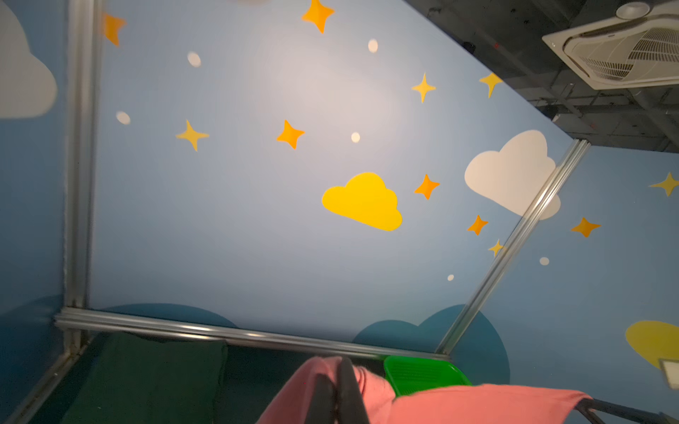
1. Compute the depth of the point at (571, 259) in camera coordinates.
674 mm
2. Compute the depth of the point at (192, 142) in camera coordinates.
478 mm
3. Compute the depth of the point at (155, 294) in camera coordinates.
602 mm
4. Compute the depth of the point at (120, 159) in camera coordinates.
460 mm
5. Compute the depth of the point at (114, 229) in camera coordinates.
511 mm
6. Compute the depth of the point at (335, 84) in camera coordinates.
498 mm
